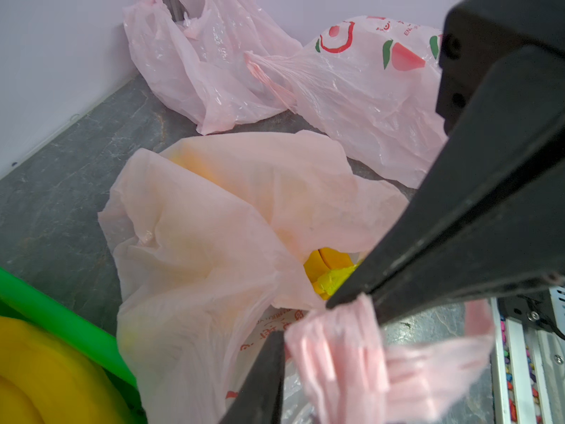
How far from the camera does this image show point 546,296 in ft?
0.959

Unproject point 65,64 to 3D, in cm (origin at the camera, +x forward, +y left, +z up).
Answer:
(43.9, 36.4, 23.4)

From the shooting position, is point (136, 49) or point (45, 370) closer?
point (45, 370)

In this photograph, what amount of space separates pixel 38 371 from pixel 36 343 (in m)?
0.019

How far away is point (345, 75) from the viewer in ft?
1.131

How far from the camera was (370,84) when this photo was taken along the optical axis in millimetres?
335

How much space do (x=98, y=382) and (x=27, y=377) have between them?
0.041 m

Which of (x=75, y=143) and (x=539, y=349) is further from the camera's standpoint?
(x=75, y=143)

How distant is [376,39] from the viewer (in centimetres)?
32.1

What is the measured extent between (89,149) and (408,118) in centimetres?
50.3

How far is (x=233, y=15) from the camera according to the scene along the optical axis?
19.27 inches

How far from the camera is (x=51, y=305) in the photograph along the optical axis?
208mm

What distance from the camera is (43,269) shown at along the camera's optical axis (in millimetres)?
322

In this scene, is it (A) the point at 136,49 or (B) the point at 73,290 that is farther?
(A) the point at 136,49

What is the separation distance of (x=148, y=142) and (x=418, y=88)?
1.421 ft

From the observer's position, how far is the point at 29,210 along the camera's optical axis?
1.188 ft

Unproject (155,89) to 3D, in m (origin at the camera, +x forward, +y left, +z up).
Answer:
(0.416, 0.209, 0.191)

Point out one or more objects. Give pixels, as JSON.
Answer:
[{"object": "banana", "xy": [327, 266]}]
